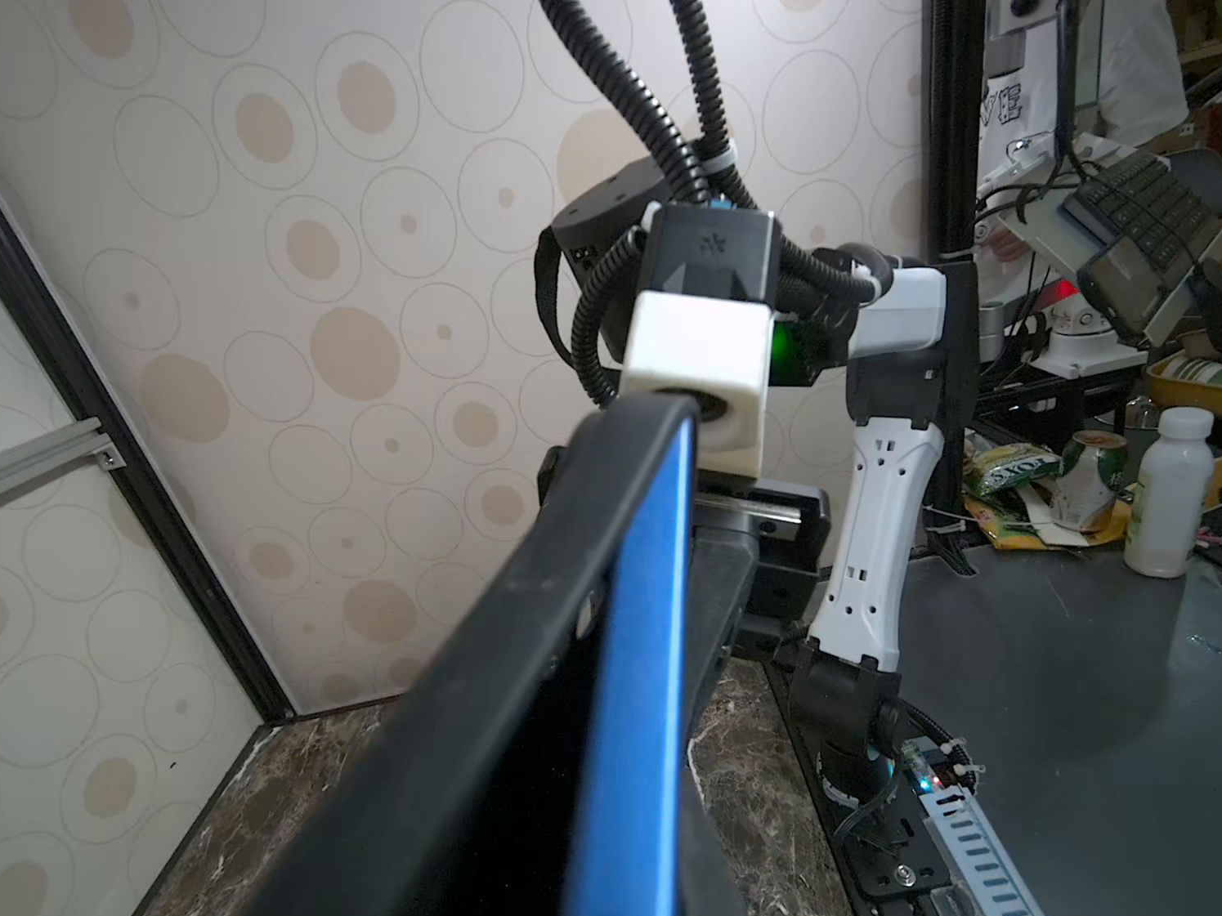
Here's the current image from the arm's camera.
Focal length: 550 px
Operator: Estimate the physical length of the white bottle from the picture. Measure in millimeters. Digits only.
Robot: 186
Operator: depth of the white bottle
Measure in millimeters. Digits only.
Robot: 587
